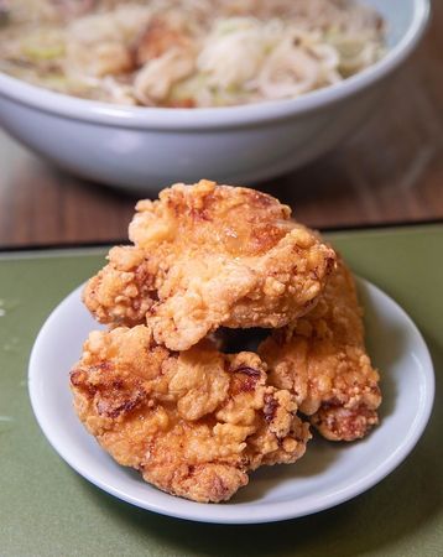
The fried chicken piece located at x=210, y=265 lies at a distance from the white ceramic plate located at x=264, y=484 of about 79 mm.
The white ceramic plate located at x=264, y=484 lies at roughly 427 mm from the camera.
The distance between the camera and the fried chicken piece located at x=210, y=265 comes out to 416 mm.
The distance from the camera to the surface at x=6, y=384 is 485 mm.
